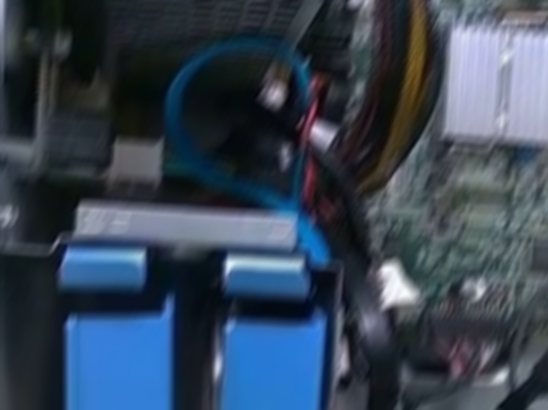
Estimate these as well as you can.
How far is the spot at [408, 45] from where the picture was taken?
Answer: About 22.9 cm
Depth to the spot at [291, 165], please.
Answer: About 22.4 cm
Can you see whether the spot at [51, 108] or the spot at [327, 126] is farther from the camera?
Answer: The spot at [327, 126]
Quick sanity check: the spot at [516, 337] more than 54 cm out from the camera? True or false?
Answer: False
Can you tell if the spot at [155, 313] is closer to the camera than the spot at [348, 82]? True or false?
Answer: True
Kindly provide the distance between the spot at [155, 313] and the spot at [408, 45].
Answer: About 11.3 cm
